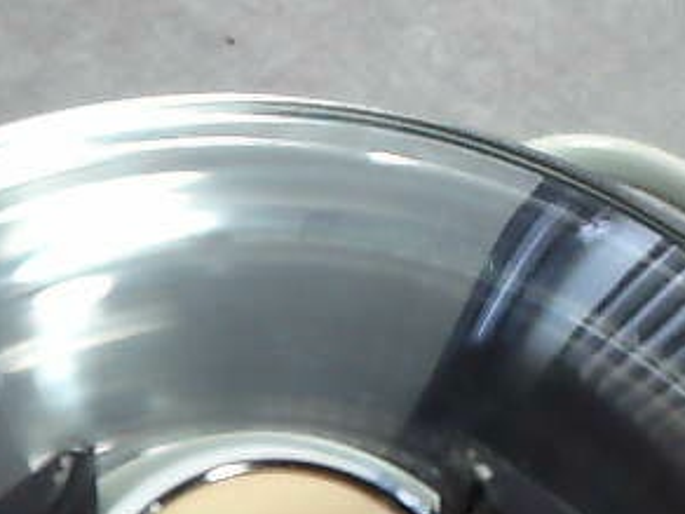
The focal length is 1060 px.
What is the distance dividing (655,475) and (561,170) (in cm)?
5.5

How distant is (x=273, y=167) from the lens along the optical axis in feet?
0.63

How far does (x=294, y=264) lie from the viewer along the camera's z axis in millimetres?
193

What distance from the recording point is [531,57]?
17.03 inches

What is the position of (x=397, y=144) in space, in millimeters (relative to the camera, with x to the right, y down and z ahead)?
(10, -21, 195)

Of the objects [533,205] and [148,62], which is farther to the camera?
[148,62]

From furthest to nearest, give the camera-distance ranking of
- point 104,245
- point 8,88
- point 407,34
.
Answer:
point 407,34 → point 8,88 → point 104,245

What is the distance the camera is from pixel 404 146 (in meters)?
0.20

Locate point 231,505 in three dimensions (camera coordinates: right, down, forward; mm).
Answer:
(-11, 24, 103)

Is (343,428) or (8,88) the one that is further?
(8,88)

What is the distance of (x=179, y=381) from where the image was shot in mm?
194

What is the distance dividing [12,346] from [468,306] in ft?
0.27

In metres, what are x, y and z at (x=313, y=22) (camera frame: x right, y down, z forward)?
(-0.012, -0.096, 0.437)

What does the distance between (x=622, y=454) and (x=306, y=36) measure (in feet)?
0.93

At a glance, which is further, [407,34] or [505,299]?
[407,34]

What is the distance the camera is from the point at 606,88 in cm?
42.5

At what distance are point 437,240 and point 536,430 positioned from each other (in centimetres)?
3.8

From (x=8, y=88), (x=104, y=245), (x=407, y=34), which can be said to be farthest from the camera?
(x=407, y=34)

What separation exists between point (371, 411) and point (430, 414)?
1.1 cm

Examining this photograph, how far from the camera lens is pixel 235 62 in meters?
0.42

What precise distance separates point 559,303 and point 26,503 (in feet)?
0.36

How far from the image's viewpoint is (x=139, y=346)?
0.19 metres

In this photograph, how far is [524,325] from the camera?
0.19 metres
